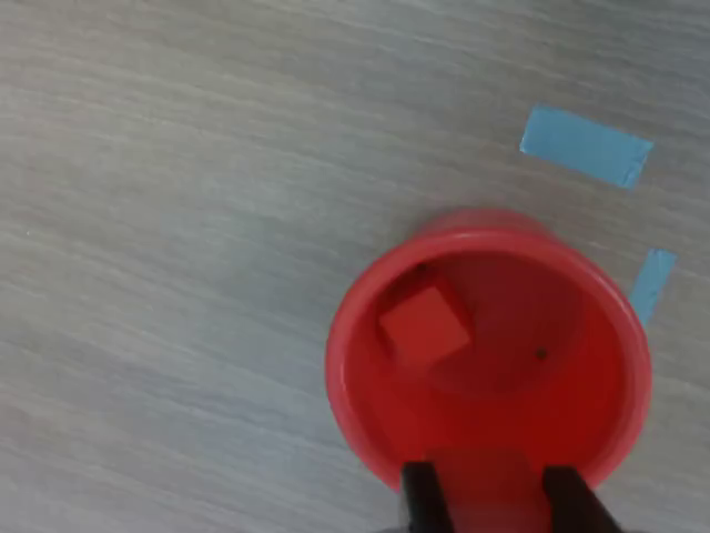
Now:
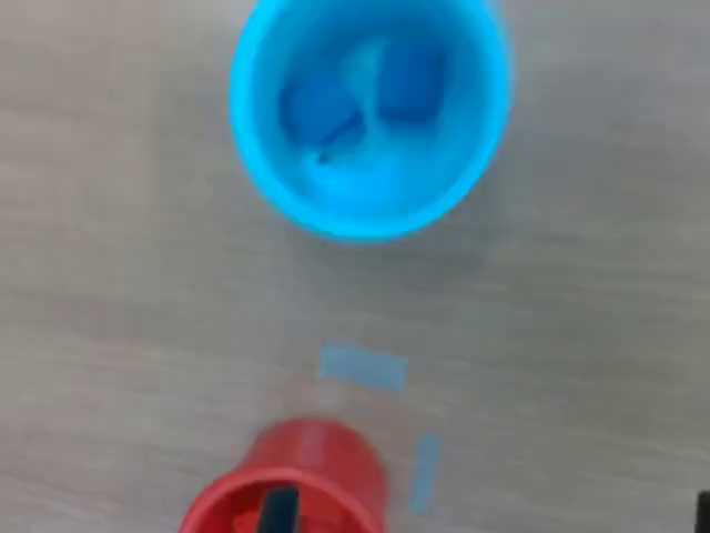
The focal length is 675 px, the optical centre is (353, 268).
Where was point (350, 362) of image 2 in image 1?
[564, 140]
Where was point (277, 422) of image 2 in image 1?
[444, 213]
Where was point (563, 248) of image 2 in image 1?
out of view
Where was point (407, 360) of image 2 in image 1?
[650, 145]
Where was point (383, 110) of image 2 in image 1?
out of view
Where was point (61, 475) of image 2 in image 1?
[150, 249]
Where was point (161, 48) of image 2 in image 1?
out of view
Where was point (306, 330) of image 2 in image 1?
[513, 86]
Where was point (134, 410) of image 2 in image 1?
[256, 174]
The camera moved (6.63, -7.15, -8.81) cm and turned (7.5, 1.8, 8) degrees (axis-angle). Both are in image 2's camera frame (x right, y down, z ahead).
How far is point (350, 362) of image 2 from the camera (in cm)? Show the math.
Same point in image 1: (564, 140)
Lens distortion: small
With the camera's turn undone = (564, 140) rotated by (-7.5, -1.8, -8) degrees = (524, 205)
Parallax in x = 524 - 350 = 174 px
Pixels from centre = 524 - 353 = 171 px
Depth = (focal length * move right - pixels from centre * move ahead) / parallax = (675 * 6.63 - 171 * (-8.81)) / 174 = (4475.25 - (-1506.51)) / 174 = 5981.76 / 174 = 34.4 cm
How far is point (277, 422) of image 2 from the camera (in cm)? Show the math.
Same point in image 1: (444, 213)
Lens distortion: small
With the camera's turn undone = (444, 213) rotated by (-7.5, -1.8, -8) degrees = (420, 291)
Parallax in x = 420 - 277 = 143 px
Pixels from centre = 420 - 353 = 67 px
Depth = (focal length * move right - pixels from centre * move ahead) / parallax = (675 * 6.63 - 67 * (-8.81)) / 143 = (4475.25 - (-590.27)) / 143 = 5065.52 / 143 = 35.4 cm
